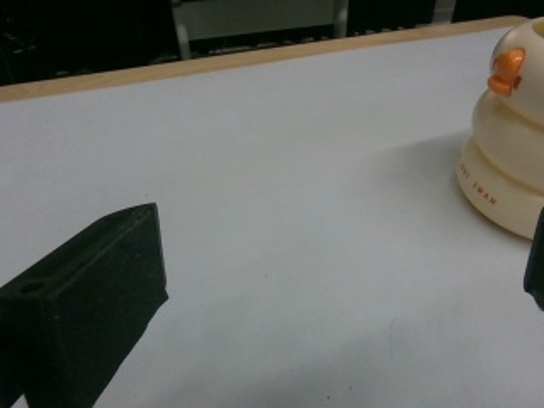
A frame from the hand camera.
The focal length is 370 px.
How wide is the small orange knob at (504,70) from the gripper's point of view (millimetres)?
13mm.
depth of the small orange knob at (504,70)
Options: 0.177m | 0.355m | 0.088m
0.177m
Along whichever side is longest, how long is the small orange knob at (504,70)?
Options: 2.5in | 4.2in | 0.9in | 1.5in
0.9in
